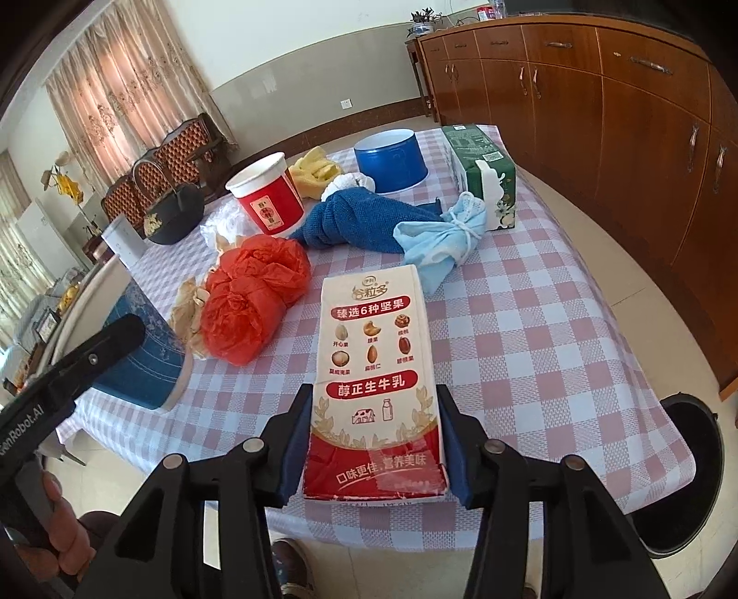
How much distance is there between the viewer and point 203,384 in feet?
0.625

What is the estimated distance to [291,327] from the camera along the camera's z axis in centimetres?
19.8

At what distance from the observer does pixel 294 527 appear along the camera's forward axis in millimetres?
116

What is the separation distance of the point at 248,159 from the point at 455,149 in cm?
270.8

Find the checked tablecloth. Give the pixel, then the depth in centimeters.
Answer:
[531,332], 13.9 centimeters

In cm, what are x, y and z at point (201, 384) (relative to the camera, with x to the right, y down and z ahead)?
(-13.5, 5.3, 19.1)

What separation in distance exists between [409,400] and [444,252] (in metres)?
0.097

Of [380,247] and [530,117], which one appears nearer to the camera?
[380,247]

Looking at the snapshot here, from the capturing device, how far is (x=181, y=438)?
6.41 inches

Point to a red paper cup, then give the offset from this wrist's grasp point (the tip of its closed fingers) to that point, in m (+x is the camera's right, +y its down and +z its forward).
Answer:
[268,198], offset (-0.102, -0.152, 0.117)

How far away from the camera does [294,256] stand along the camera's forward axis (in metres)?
0.203

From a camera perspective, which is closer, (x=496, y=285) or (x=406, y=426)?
(x=406, y=426)

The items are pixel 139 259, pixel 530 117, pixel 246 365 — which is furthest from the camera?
pixel 530 117

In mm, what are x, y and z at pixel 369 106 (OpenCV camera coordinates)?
(-19, -1883, 2021)

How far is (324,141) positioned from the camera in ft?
7.245

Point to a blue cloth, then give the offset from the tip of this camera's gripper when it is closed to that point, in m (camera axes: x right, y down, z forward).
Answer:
(365, 221), offset (-0.006, -0.106, 0.070)

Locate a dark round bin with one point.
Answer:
(701, 499)

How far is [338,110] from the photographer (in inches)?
79.27

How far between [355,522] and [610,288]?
87.2 cm

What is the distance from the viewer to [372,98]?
6.426 ft

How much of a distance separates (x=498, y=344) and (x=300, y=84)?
2656 millimetres

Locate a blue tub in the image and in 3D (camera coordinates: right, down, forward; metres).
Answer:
(392, 159), at (0.021, -0.159, 0.254)

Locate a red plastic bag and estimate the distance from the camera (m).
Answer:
(254, 295), 0.177 m
